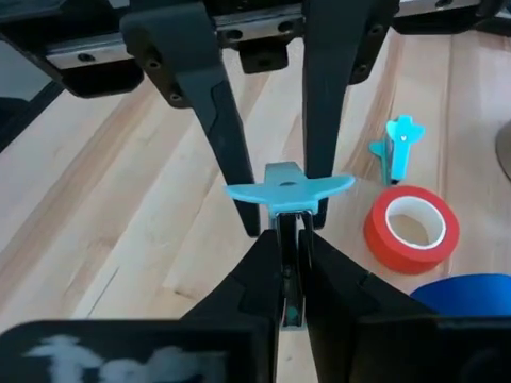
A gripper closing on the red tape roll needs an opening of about 5.9 centimetres.
